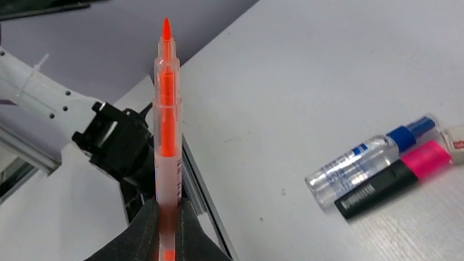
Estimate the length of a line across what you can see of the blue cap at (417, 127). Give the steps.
True size ≈ 3.9 cm
Endpoints: (395, 142), (431, 118)
Apparent size = √((431 − 395)² + (142 − 118)²) = 43 px
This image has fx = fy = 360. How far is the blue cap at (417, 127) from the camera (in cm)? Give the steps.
Distance = focal length × true size ÷ apparent size = 360 × 3.9 ÷ 43 = 32.7 cm
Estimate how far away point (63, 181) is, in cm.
74.8
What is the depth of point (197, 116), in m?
0.59
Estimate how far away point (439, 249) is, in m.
0.29
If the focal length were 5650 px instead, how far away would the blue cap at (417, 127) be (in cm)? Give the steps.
Distance = focal length × true size ÷ apparent size = 5650 × 3.9 ÷ 43 = 512.4 cm
